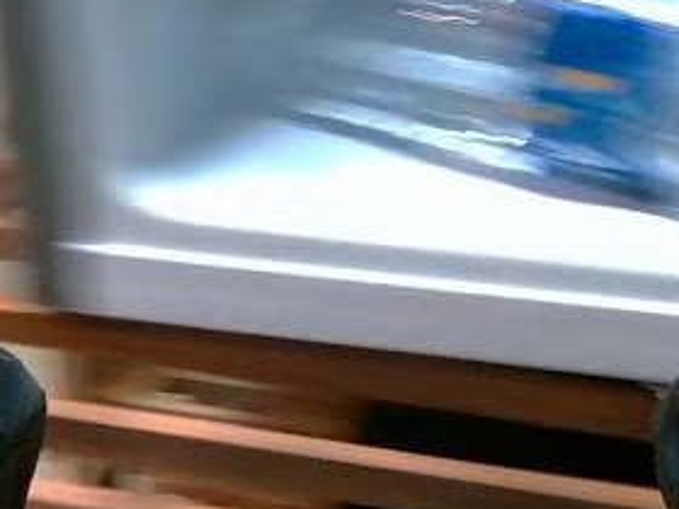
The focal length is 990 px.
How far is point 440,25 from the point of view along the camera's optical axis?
279 millimetres

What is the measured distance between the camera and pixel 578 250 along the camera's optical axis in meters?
0.242

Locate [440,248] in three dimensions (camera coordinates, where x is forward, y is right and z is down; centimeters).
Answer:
(23.7, 2.4, -0.2)

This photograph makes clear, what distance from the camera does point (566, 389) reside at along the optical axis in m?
0.240

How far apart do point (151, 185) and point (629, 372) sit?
12.8 centimetres

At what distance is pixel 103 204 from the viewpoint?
9.65 inches

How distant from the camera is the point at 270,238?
0.240 m

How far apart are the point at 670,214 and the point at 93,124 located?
0.145 metres

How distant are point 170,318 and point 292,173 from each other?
2.12 inches

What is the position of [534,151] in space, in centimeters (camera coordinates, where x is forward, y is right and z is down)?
(25.7, 5.0, -2.7)

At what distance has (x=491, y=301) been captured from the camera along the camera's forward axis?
23.2cm

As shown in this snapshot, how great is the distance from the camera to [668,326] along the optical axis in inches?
8.98

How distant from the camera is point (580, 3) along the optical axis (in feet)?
0.791

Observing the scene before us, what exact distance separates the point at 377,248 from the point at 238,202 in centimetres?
4.1

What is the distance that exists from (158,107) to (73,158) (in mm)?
40

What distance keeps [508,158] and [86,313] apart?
4.70 inches

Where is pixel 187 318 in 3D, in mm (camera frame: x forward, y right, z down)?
(243, -38, 16)

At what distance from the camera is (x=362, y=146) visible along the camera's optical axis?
0.922ft
